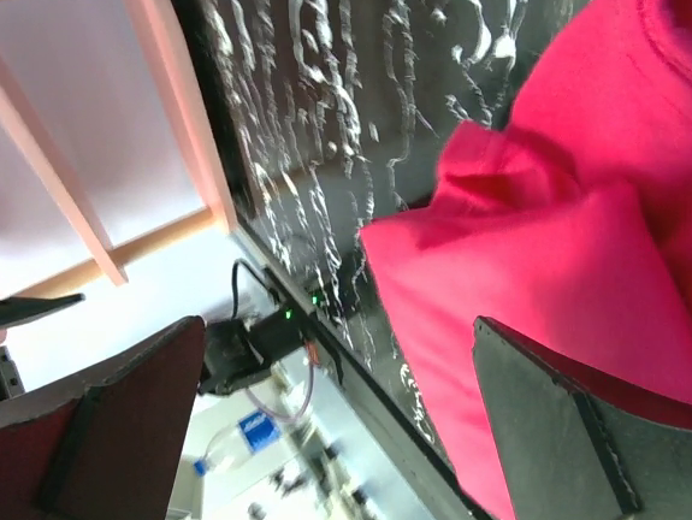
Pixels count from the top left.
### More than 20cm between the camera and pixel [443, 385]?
Yes.

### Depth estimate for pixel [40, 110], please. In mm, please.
598

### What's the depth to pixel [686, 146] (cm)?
10.5

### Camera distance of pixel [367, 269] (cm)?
36.7

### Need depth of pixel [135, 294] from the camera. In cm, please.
85.9

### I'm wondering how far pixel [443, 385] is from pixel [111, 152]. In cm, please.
63.0

